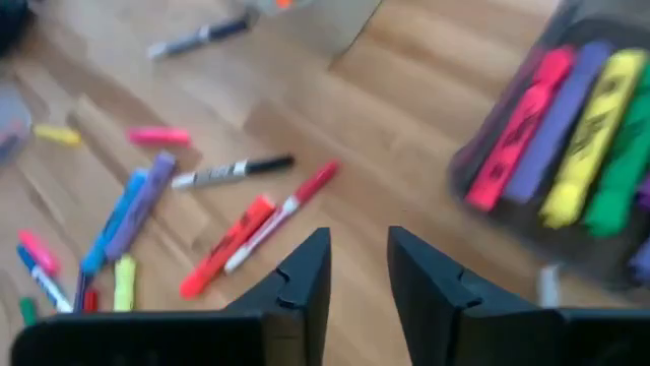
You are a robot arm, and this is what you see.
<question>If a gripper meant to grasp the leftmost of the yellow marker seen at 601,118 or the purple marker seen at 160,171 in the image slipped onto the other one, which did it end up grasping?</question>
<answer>the yellow marker</answer>
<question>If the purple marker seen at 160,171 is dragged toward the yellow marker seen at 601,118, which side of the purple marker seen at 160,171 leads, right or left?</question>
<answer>right</answer>
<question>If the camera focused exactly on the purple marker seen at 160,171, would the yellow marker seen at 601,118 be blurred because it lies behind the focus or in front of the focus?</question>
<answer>in front of the focus</answer>
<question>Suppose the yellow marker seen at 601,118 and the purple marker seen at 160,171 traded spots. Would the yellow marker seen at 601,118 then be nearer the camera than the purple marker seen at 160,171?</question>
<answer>no</answer>
